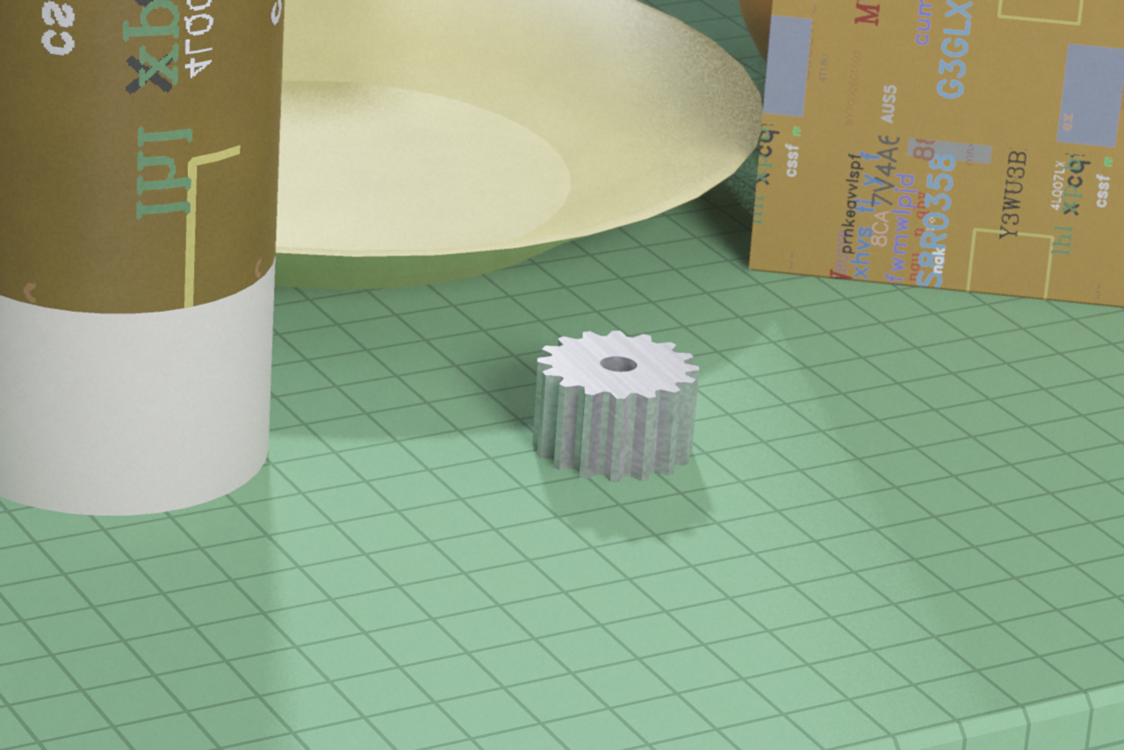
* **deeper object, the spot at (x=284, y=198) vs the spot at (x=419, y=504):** the spot at (x=284, y=198)
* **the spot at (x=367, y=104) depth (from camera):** 917 mm
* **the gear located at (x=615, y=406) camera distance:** 753 mm
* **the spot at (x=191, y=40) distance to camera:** 700 mm
